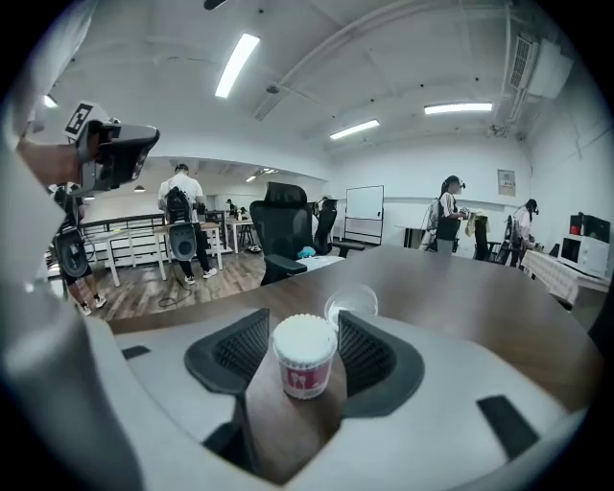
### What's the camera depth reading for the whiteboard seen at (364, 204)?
Roughly 3.93 meters

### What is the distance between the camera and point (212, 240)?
Roughly 2.98 meters

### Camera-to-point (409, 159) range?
Roughly 3.11 meters

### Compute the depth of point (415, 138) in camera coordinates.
Roughly 2.81 meters

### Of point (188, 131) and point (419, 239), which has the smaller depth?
Point (188, 131)

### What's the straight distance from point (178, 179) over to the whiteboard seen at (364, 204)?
Roughly 4.15 meters

